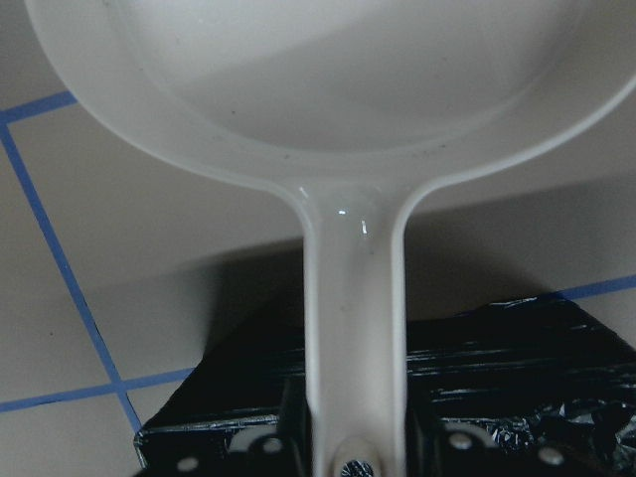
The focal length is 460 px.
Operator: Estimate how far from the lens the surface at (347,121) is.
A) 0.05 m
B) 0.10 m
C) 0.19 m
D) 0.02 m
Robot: C
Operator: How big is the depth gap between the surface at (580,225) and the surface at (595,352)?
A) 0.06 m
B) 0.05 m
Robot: A
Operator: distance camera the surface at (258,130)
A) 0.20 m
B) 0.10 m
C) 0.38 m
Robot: A
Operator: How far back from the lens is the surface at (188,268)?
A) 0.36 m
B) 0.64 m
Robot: A
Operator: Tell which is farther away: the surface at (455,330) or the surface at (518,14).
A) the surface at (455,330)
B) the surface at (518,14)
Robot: A
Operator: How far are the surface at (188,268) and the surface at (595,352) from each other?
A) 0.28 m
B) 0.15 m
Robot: A
